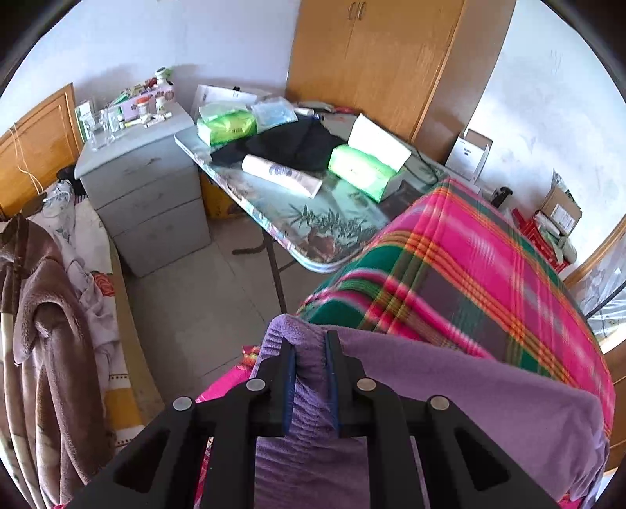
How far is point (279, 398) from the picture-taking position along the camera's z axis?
0.221ft

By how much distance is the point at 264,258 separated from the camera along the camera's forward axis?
100.8 centimetres

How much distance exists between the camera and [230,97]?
705mm

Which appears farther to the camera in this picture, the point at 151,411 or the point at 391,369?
the point at 151,411

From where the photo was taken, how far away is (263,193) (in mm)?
398

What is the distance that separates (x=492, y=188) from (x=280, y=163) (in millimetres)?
1157

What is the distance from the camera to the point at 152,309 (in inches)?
31.87

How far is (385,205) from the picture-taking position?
0.434 metres

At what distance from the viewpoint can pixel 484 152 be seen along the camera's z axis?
0.824 meters

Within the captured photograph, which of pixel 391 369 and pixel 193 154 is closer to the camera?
pixel 391 369

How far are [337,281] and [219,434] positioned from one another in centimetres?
15.0

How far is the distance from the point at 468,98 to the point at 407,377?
1.187 m

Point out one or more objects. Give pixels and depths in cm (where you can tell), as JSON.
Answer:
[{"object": "folding table", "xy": [313, 219], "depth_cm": 38.2}, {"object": "purple garment", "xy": [470, 392], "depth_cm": 11.1}, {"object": "brown robe", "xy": [43, 337]}, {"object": "plaid blanket", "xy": [450, 266], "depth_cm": 19.2}, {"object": "wooden wardrobe", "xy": [391, 59]}]

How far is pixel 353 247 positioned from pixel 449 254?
17.6cm

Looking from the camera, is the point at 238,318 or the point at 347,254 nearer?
the point at 347,254

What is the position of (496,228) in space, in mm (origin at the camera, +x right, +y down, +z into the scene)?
(258, -64, 256)

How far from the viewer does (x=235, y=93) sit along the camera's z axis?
705mm

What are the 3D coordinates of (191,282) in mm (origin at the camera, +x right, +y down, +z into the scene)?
(-490, 32, 904)
